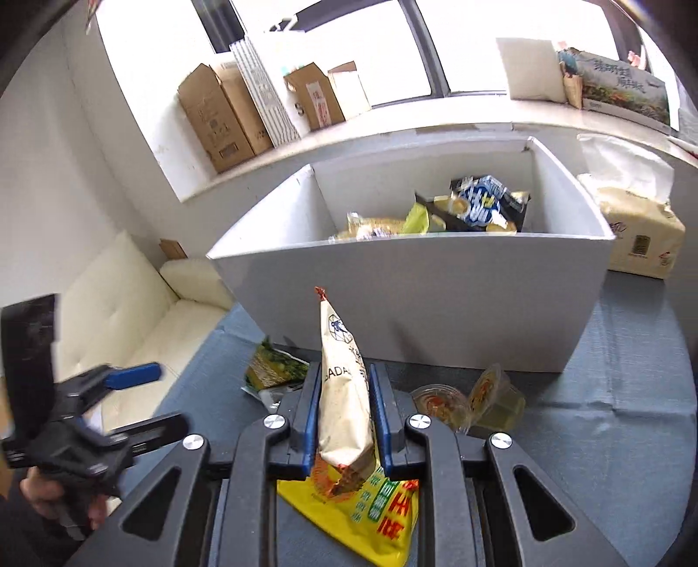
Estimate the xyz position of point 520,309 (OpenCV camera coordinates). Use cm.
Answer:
(9.9, 0.4, 12.7)

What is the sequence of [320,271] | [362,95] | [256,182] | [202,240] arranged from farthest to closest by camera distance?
[202,240]
[362,95]
[256,182]
[320,271]

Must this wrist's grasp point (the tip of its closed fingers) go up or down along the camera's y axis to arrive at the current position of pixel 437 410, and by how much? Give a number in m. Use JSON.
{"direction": "down", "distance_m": 0.029}

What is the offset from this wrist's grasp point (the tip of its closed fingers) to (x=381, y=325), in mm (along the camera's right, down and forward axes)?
(25, -21, 55)

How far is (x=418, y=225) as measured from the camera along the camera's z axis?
17.1cm

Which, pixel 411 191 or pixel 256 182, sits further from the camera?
pixel 256 182

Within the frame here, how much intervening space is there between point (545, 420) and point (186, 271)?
3.624ft

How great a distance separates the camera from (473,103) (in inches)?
16.64

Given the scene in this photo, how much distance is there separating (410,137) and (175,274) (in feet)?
3.42

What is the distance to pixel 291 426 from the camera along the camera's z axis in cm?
7.5

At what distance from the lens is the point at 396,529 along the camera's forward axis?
0.11 metres

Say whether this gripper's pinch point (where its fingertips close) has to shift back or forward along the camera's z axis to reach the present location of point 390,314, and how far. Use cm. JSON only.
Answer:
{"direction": "forward", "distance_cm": 4.3}

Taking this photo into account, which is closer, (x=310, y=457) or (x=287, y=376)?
(x=310, y=457)

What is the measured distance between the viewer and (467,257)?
0.392 ft

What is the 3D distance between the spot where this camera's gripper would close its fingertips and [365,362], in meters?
0.10

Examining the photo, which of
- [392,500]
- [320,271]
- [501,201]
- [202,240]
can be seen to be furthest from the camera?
[202,240]

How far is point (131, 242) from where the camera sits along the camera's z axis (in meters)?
0.91

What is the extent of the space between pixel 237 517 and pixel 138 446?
4.61 inches

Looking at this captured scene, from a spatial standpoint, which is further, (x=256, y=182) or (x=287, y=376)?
(x=256, y=182)

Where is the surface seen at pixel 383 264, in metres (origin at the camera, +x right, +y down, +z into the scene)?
(0.021, -0.020, 0.143)

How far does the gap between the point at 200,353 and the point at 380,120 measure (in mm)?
529

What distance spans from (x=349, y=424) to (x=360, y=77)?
3.227 ft

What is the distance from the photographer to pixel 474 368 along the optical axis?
7.20 inches

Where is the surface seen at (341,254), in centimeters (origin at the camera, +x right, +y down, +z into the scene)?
(-0.1, -2.7, 14.9)

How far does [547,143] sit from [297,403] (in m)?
0.39

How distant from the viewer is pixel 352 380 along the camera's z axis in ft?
0.31

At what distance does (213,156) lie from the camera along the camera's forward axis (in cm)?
75.5
